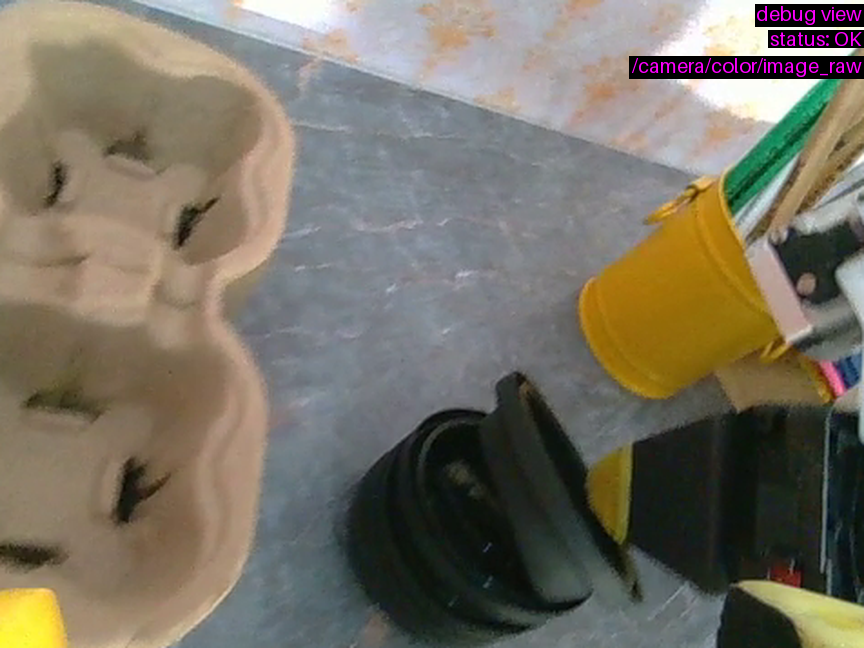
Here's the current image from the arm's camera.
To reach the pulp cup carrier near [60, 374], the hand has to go left.
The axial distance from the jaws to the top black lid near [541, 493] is 13.2 centimeters.
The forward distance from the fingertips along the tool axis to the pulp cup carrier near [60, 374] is 12.3 centimeters.
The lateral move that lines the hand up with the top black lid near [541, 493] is 5.3 centimeters to the right.
